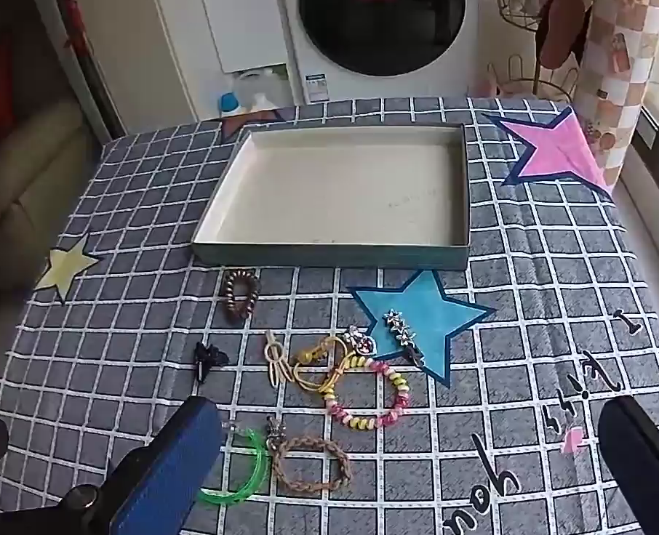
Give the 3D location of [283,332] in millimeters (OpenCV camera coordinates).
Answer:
(-44, 60, 415)

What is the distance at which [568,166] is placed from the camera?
1.613 feet

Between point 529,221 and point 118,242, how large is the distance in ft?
1.664

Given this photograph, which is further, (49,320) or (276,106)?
(276,106)

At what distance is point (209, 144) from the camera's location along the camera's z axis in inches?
25.56

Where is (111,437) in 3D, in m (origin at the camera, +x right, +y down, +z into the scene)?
(-0.216, 0.159, 0.374)

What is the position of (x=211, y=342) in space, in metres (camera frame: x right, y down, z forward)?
(-0.116, 0.072, 0.422)

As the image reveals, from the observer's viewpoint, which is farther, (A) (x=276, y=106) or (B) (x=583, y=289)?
(A) (x=276, y=106)

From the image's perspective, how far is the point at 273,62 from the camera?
1.384 m

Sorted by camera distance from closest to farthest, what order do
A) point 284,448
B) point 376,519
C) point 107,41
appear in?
point 376,519, point 284,448, point 107,41

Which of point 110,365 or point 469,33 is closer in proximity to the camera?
point 110,365

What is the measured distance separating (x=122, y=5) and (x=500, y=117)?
983 mm

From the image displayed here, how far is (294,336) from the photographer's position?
41.0 cm

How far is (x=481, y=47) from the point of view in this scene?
48.50 inches

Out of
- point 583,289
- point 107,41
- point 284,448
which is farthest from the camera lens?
point 107,41

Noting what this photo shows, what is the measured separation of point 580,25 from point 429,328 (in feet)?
3.150

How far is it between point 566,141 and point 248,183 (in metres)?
0.425

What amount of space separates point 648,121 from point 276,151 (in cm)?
112.9

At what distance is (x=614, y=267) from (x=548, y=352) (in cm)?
13.0

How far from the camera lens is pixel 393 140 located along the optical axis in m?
0.556

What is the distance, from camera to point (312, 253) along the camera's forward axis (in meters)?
0.440

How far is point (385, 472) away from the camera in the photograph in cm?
31.6

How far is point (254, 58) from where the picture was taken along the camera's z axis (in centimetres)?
137.2
